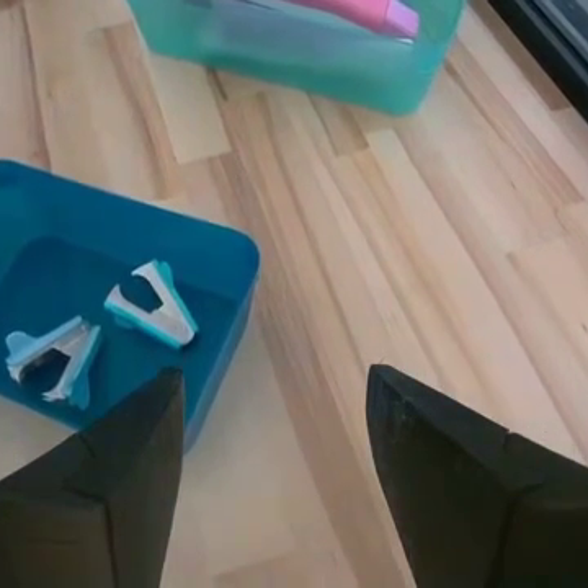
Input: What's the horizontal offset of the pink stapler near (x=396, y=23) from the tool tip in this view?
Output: Right 10.6 cm.
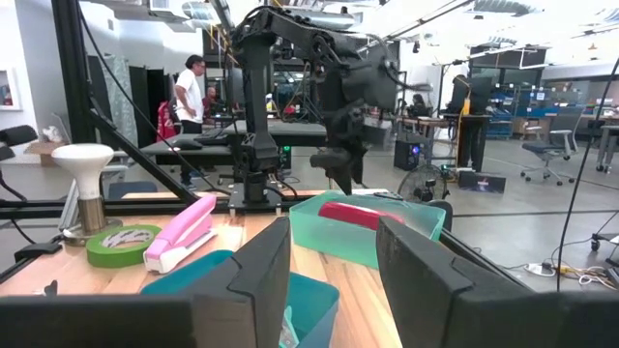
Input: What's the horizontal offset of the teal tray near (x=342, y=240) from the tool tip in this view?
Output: Right 5.0 cm.
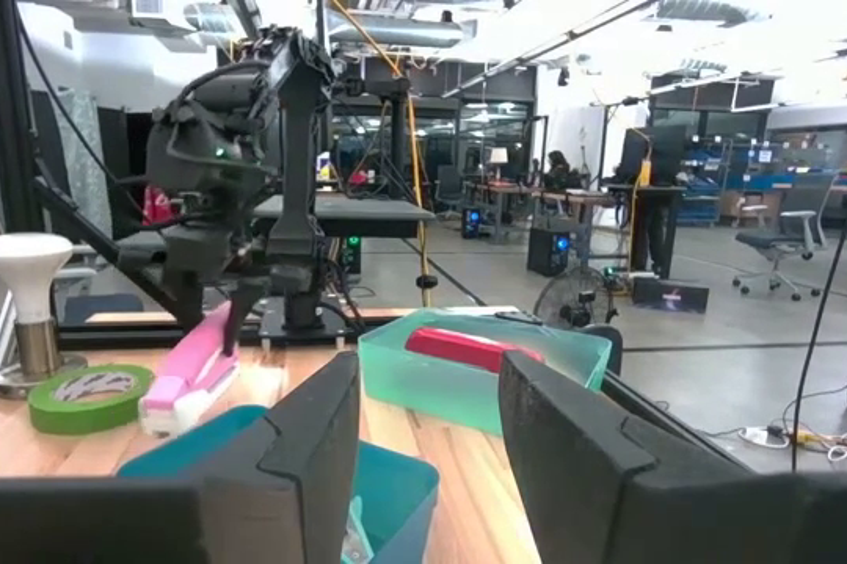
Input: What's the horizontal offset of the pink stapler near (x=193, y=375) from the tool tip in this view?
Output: Left 18.3 cm.
